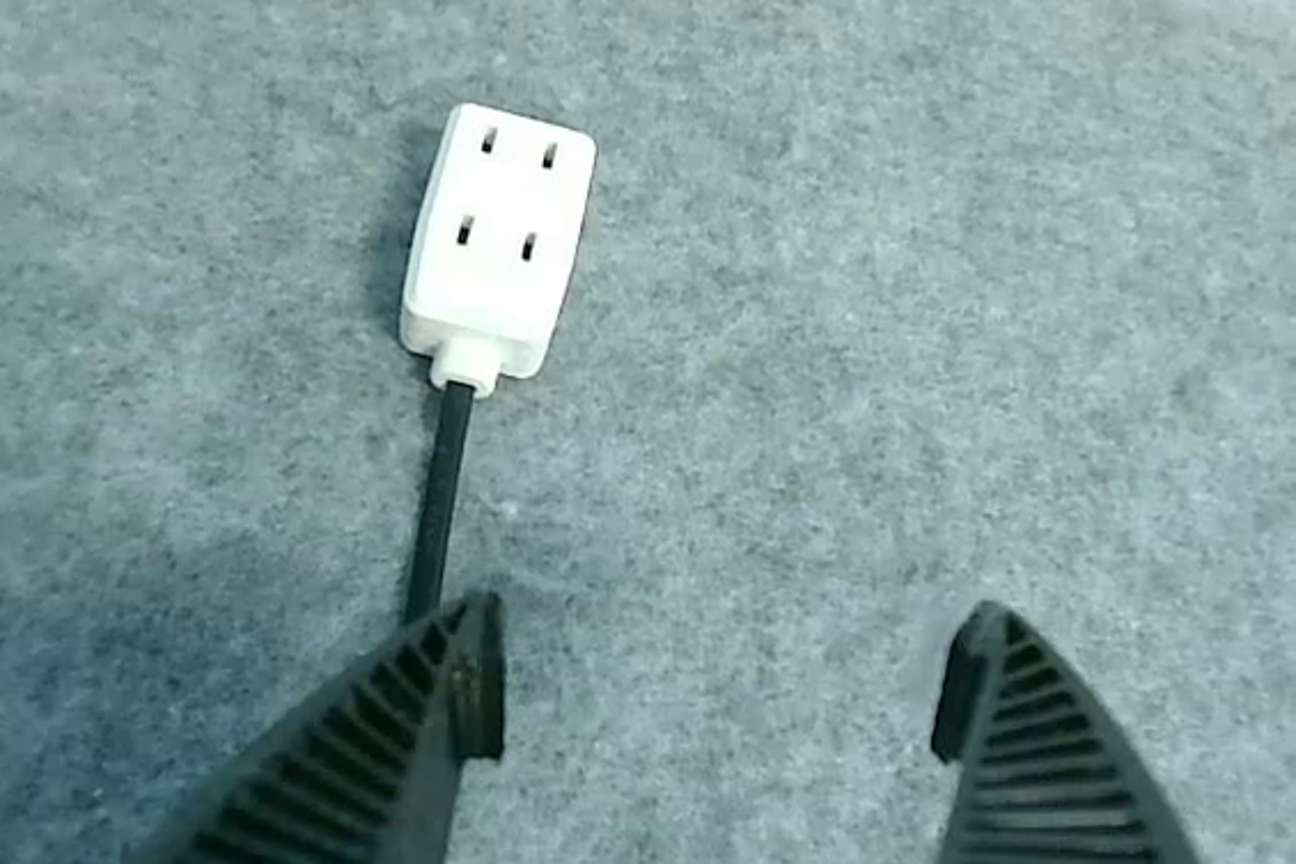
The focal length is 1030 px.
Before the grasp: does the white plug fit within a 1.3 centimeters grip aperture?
No
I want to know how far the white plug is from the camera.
Approx. 19.4 centimeters
